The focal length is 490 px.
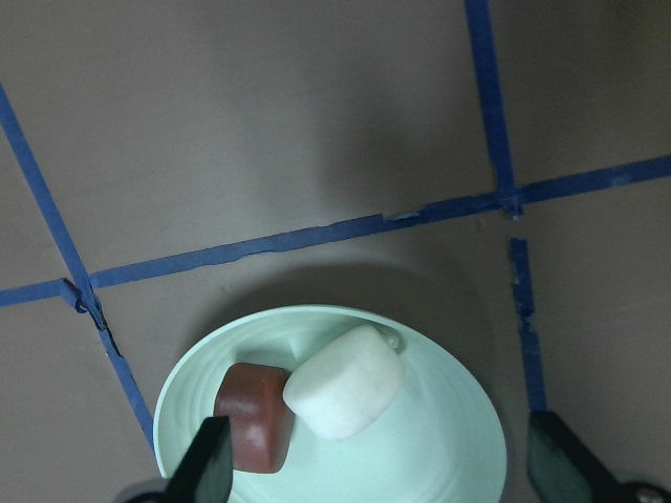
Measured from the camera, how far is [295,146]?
240 millimetres

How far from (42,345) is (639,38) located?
14.02 inches

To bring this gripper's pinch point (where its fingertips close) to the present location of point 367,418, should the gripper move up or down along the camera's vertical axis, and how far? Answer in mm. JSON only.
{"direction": "down", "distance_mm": 24}

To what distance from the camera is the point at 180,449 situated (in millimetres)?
292

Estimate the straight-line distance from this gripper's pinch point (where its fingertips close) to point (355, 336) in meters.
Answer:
0.09

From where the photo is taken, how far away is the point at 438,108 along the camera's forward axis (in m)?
0.23

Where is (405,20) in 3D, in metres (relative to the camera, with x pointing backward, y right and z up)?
(-0.216, 0.030, 0.104)

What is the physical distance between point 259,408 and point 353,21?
19.3 centimetres

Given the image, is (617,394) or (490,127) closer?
(490,127)

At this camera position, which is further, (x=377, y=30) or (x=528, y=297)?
(x=528, y=297)

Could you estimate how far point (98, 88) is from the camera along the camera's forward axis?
0.24m

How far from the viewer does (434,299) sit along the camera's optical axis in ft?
0.86

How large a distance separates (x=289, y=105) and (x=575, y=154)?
0.14 metres

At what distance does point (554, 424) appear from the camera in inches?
5.31

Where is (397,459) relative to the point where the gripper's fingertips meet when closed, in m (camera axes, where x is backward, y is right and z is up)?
(-0.137, 0.024, -0.068)

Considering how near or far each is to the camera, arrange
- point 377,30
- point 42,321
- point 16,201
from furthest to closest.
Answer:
1. point 42,321
2. point 16,201
3. point 377,30

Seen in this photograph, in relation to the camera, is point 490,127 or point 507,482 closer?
point 490,127

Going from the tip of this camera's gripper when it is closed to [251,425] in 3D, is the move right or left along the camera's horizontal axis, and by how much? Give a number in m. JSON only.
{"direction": "left", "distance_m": 0.057}

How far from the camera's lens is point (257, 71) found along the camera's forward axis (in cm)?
22.9

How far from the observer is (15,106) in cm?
24.6

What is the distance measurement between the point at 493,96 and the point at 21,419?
34.8 cm

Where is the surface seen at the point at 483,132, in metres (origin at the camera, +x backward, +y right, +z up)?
(-0.230, 0.069, 0.057)

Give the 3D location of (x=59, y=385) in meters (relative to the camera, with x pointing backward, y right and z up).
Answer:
(-0.306, -0.176, -0.083)

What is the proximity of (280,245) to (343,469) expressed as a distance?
0.15m

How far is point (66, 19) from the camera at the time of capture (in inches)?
9.01

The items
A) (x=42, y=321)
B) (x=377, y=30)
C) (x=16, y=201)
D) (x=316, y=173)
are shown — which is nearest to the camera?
(x=377, y=30)

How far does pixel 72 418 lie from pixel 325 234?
21.2 cm
